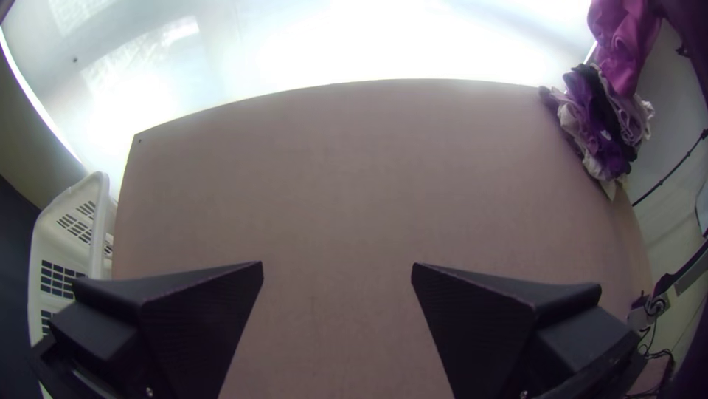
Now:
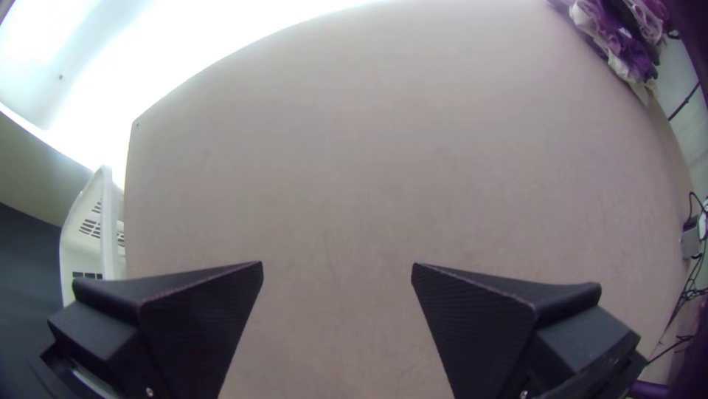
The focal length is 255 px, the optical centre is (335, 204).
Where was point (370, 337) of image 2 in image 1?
[337, 377]
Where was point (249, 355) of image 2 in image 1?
[229, 379]
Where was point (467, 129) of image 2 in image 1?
[440, 221]
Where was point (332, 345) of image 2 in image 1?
[305, 380]
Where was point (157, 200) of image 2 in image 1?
[153, 221]
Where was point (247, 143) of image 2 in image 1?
[251, 194]
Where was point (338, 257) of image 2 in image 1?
[319, 311]
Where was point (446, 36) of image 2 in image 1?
[441, 128]
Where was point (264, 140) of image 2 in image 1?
[267, 195]
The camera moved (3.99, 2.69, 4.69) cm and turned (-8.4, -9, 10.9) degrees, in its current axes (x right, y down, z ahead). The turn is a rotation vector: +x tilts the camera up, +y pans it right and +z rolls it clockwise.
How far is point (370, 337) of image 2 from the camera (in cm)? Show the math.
In image 1: (337, 377)
Lens distortion: too large to triangulate
Estimated depth ≈ 19.7 cm
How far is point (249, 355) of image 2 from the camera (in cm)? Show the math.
In image 1: (229, 379)
Lens distortion: too large to triangulate
Estimated depth ≈ 20.9 cm
